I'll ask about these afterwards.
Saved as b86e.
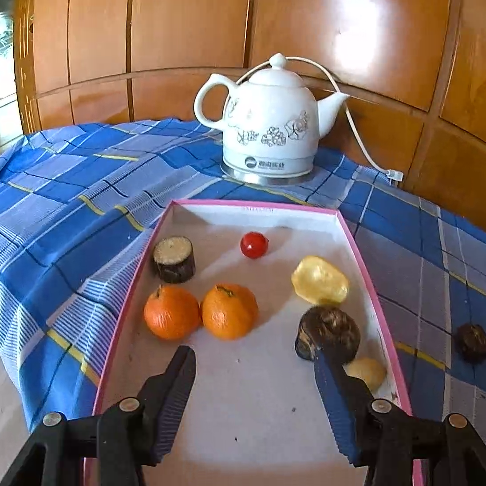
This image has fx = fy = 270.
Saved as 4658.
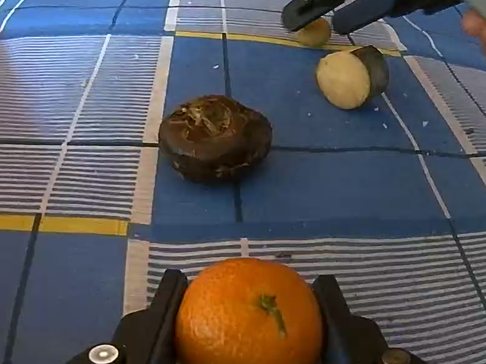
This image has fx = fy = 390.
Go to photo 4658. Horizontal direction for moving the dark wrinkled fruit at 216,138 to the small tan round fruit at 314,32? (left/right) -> Right.
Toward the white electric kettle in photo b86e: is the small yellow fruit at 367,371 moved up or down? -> Up.
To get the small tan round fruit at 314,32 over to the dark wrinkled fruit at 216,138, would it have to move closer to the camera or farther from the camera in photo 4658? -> Closer.
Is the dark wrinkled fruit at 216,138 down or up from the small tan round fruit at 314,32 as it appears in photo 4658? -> Down.
